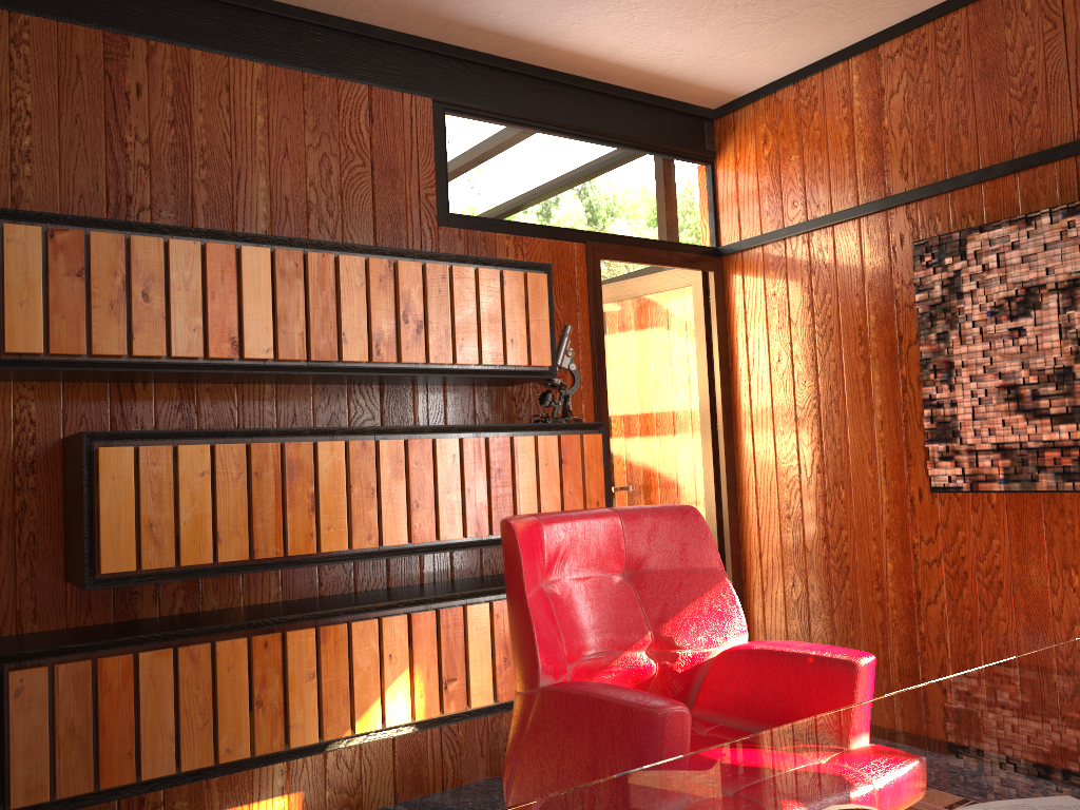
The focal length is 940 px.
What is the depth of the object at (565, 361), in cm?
327.0
